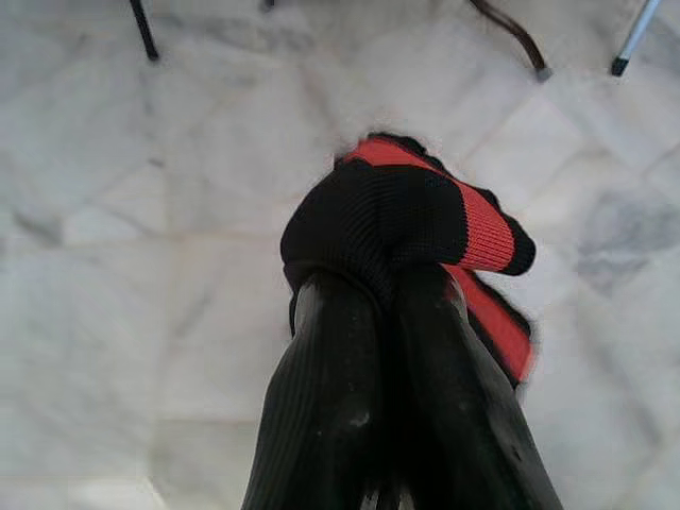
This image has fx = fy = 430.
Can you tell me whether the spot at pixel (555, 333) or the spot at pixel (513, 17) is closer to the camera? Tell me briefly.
The spot at pixel (555, 333), by the look of it.

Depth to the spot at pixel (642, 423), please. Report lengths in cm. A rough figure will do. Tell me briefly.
The camera is 66 centimeters from the spot at pixel (642, 423).

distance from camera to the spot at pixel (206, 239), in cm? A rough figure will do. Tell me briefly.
Looks like 79 centimeters.

